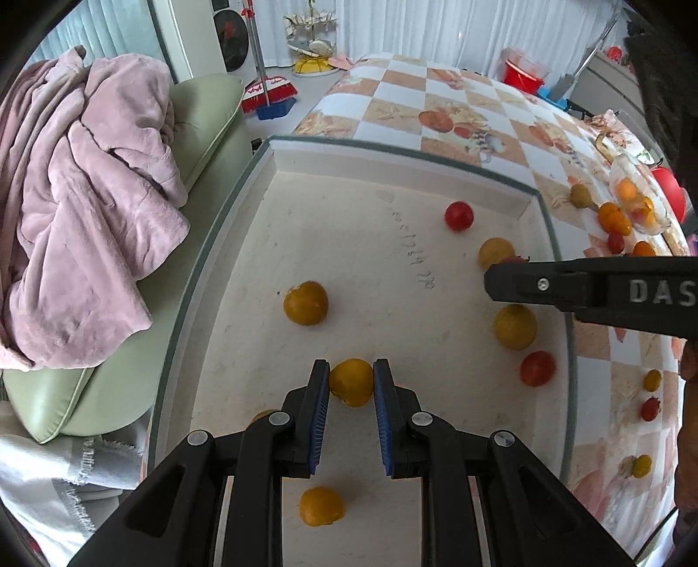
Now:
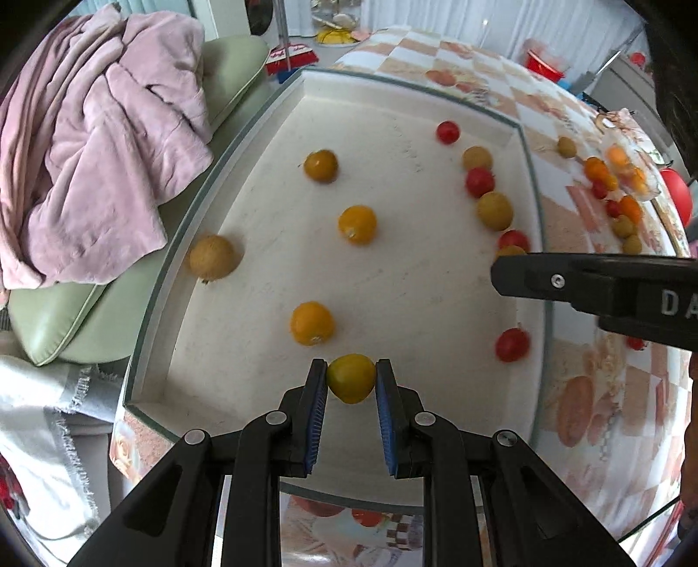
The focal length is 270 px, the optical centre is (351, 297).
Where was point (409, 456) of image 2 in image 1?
on the gripper
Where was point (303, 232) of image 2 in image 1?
hidden
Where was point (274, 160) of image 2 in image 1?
[246, 282]
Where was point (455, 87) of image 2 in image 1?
[453, 132]
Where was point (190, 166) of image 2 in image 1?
[166, 238]
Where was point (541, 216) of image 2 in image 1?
[570, 331]
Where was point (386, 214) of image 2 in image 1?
[392, 359]
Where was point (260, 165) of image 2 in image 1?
[230, 289]
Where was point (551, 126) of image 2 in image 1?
[558, 165]
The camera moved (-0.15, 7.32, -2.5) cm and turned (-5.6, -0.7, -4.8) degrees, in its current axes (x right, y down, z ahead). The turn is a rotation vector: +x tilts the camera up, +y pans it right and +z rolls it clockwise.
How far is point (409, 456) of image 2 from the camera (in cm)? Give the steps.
Match in image 1: it moves with the camera, so can't triangulate
Estimated depth ≈ 6.5 cm
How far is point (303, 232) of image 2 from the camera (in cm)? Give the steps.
Match in image 1: hidden, so can't triangulate
Estimated depth ≈ 15.8 cm
